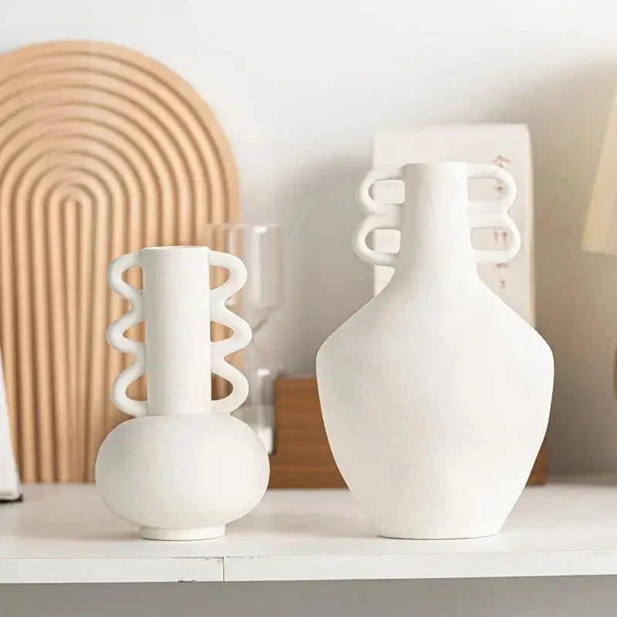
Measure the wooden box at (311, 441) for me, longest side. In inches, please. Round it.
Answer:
10 in.
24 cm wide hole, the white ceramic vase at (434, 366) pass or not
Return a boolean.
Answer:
True
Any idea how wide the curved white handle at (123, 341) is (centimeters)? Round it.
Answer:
3 cm.
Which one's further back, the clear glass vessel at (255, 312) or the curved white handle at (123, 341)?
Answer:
The clear glass vessel.
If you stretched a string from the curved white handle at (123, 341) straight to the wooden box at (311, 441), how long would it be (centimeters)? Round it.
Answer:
35 cm.
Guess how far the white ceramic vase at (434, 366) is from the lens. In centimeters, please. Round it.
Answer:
127 cm.
